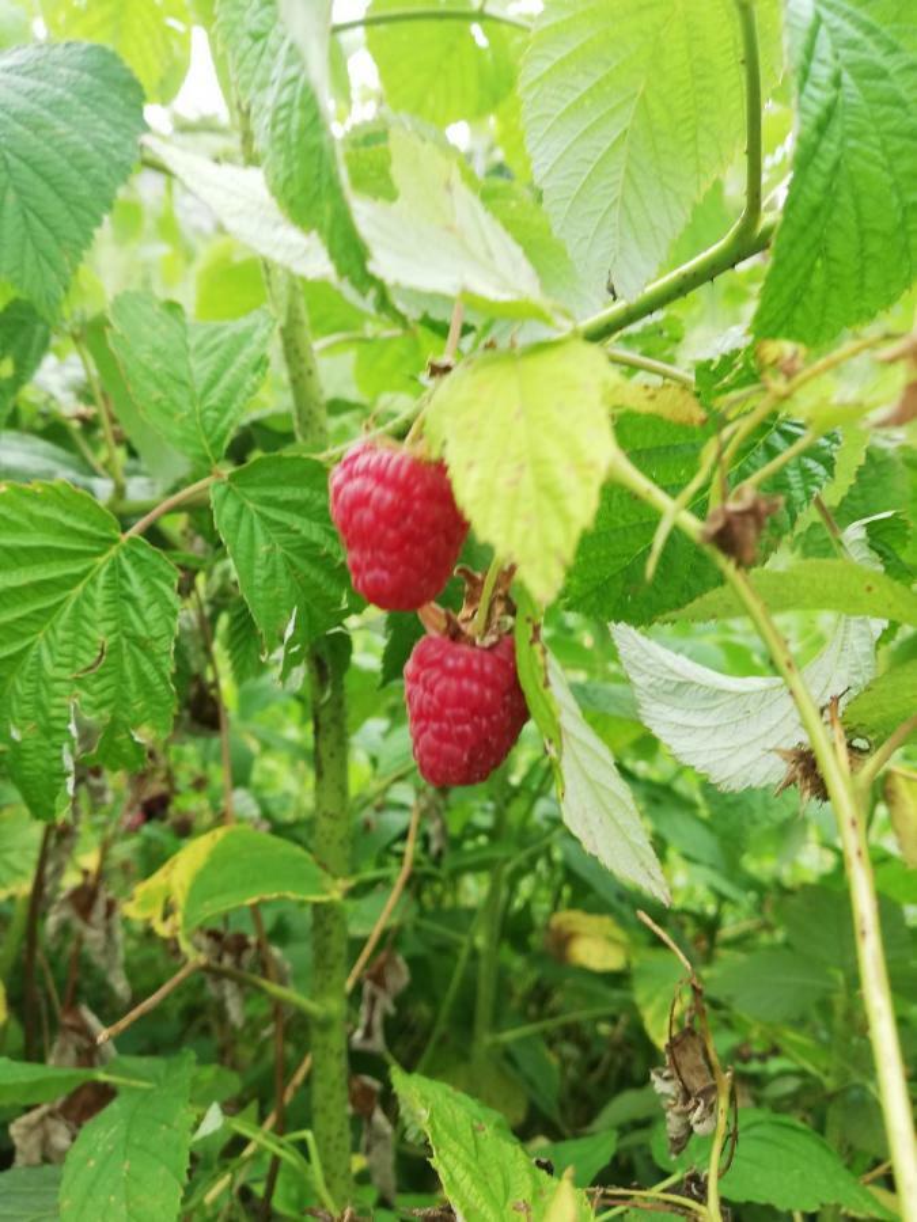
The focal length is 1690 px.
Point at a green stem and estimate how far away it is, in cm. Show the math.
Pixel: (329, 930)
Endpoints: (317, 649), (341, 1207)
Apparent size = √((341 − 317)² + (1207 − 649)²) = 559 px
Real size ≈ 10.7 cm
Distance = focal length × real size / apparent size = 1690 × 10.7 / 559 = 32.3 cm
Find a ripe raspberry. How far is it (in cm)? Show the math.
Pixel: (396, 524)
Endpoints: (370, 441), (420, 606)
Apparent size = √((420 − 370)² + (606 − 441)²) = 172 px
Real size ≈ 2.2 cm
Distance = focal length × real size / apparent size = 1690 × 2.2 / 172 = 21.6 cm
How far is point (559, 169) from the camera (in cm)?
24.2
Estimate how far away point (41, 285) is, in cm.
27.6
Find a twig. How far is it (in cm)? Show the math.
Pixel: (389, 902)
Endpoints: (349, 991), (420, 800)
Apparent size = √((420 − 349)² + (991 − 800)²) = 204 px
Real size ≈ 4.0 cm
Distance = focal length × real size / apparent size = 1690 × 4.0 / 204 = 33.1 cm
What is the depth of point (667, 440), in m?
0.251
